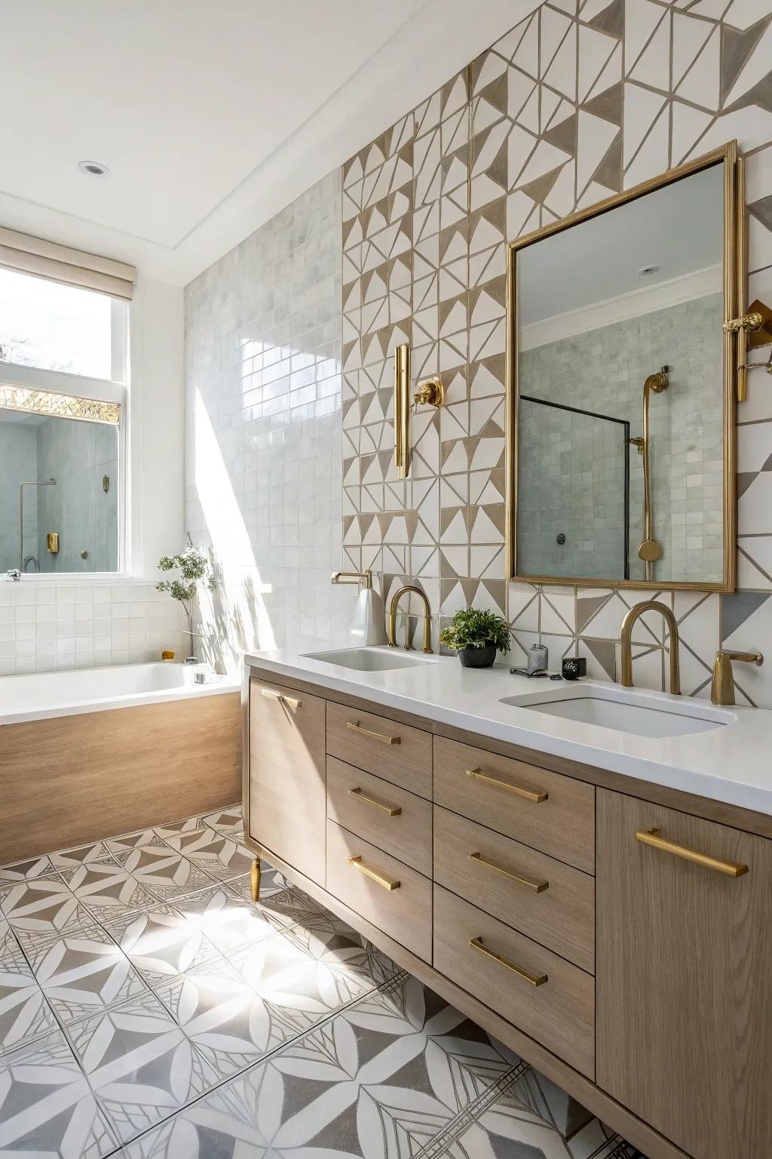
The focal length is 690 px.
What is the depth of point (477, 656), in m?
1.960
